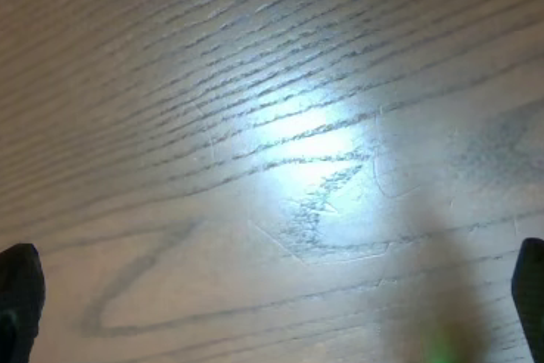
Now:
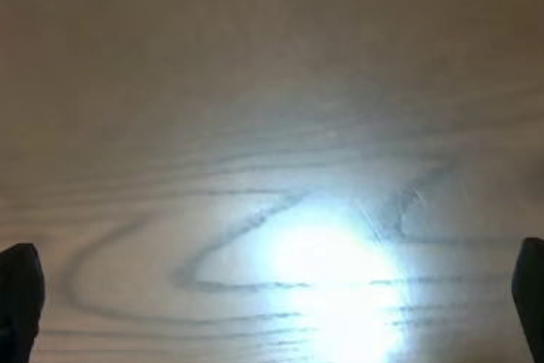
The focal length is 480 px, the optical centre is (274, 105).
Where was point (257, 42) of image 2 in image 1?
[57, 58]
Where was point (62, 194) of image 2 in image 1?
out of view
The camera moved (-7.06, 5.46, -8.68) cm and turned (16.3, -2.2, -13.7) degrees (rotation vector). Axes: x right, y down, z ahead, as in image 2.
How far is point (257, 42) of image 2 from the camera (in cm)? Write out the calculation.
Match in image 1: (57, 58)
Lens distortion: small
Without the rotation = (57, 58) rotated by (-16.3, 2.2, 13.7) degrees = (80, 147)
Shift in x = 80 - 257 = -177 px
Pixels from centre = 80 - 274 = -194 px
Depth = (focal length · move right - pixels from centre · move ahead) / shift = (480 · (-7.06) - (-194) · (-8.68)) / (-177) = (-3388.8 - 1683.92) / (-177) = -5072.72 / (-177) = 28.7 cm
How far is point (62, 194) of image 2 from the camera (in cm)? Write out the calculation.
Match in image 1: out of view, so can't triangulate
Depth by eye ≈ 32.9 cm
